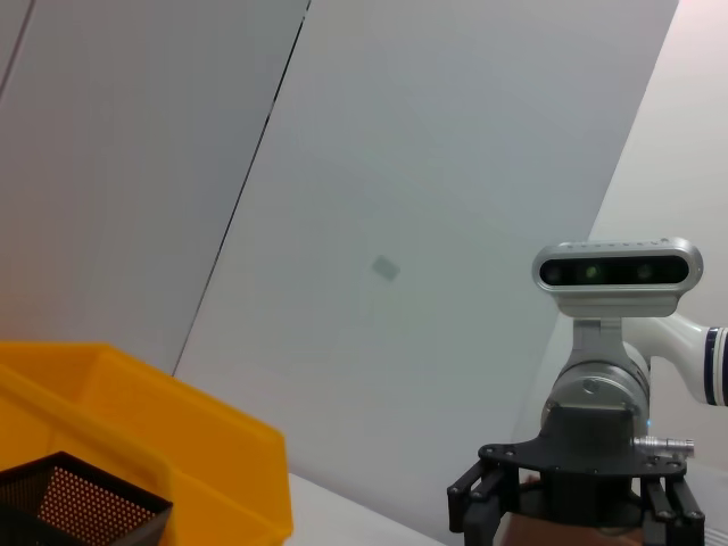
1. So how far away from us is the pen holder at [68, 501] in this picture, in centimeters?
Approximately 37.2cm
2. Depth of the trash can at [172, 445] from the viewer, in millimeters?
Approximately 538mm
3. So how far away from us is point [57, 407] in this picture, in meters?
Approximately 0.423m
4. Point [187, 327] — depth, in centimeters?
Approximately 85.5cm
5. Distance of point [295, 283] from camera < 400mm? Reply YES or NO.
NO
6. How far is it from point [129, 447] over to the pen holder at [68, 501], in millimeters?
Approximately 42mm
